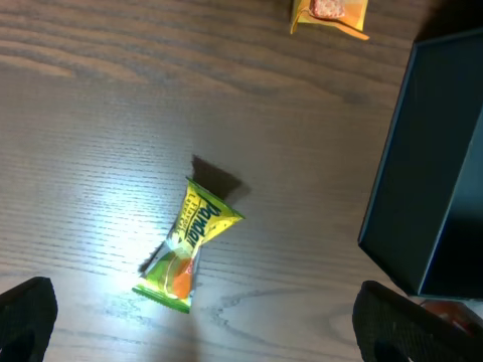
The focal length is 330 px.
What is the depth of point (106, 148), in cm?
27.6
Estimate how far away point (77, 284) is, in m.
0.312
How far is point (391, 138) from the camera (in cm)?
27.6
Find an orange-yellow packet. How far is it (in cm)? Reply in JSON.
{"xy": [348, 23], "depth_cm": 23.2}
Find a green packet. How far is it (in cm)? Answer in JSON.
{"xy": [205, 217], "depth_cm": 25.9}
